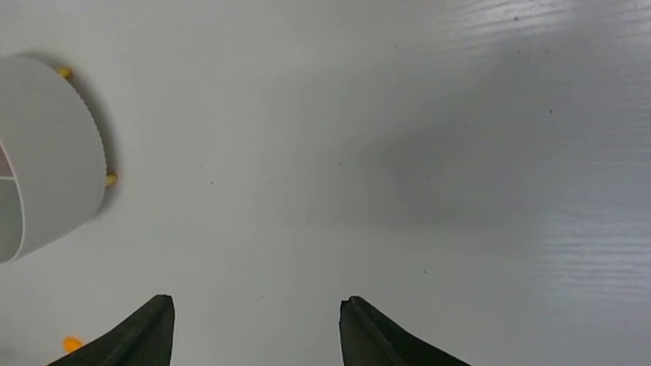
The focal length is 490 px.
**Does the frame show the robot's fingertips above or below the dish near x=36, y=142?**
below

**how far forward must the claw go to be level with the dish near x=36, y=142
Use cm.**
17.6

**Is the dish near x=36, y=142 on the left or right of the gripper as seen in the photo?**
left

